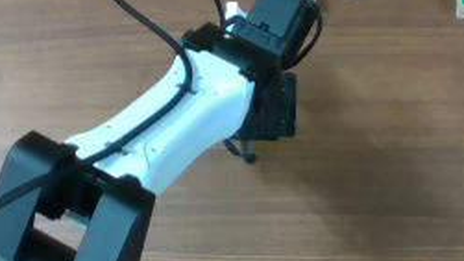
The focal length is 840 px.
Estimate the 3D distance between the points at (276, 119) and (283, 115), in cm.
0.8
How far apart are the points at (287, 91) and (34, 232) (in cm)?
37.4
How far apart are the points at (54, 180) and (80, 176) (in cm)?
2.3
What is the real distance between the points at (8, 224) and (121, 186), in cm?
7.4
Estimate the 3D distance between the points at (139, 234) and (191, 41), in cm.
20.9
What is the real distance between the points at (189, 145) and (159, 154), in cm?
4.6
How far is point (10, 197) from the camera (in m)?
0.511
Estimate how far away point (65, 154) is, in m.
0.515
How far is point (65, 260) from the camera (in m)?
0.532
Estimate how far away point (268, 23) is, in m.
0.730
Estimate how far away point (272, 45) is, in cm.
72.8
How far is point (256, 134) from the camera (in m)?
0.850
